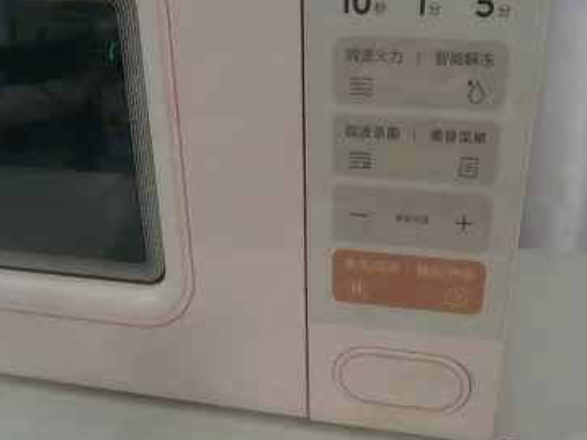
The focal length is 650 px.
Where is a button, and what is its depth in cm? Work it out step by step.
Pixel: (407, 380)
Edges: (333, 372), (470, 387)
Size in pixels = √((470 - 333)² + (387 - 372)²) = 138 px
Real size ≈ 5.7 cm
Distance = focal length × real size / size in pixels = 650 × 5.7 / 138 = 26.8 cm
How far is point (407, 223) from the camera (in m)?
0.24
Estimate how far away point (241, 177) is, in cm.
24.6
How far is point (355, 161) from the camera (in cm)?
23.3
